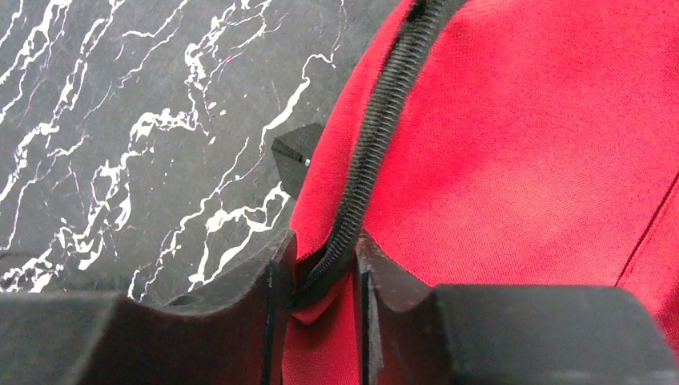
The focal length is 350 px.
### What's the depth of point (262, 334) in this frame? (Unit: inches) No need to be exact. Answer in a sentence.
I'd estimate 3 inches.

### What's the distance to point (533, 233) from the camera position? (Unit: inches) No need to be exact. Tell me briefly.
Somewhere near 7 inches.

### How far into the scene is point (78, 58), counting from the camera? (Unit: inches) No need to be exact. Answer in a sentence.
I'd say 12 inches.

